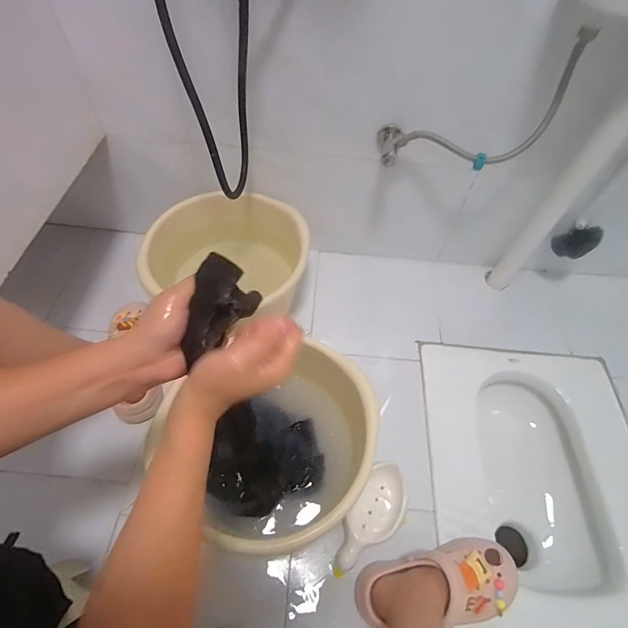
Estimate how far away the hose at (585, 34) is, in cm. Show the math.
Opposite edges: (377, 142), (600, 30)
Real size ≈ 44.5 cm
Size in the image = √((600 - 377)² + (142 - 30)²) = 250 px
Focal length ≈ 380 px
Depth = focal length · real size / size in the image = 380 · 44.5 / 250 = 67.6 cm
